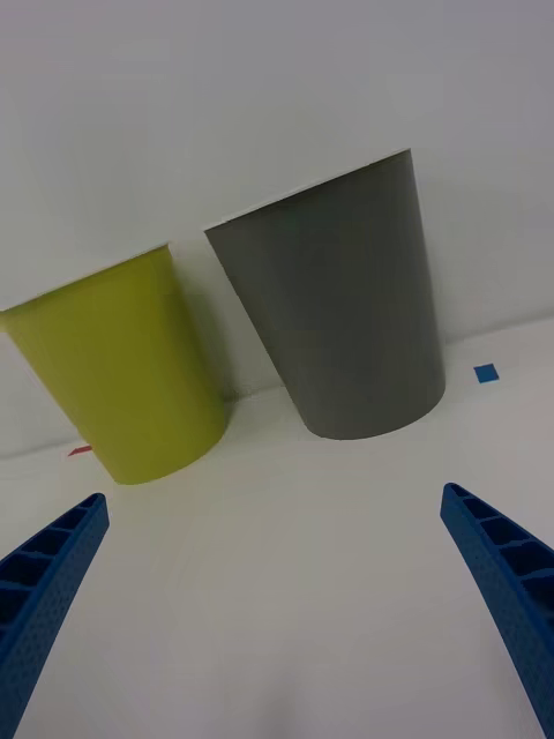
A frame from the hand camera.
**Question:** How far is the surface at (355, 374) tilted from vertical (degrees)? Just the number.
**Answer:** 6

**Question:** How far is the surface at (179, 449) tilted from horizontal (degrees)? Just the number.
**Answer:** 86

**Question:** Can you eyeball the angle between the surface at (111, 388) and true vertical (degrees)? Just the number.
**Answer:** 10

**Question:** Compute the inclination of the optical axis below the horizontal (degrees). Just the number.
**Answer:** 19

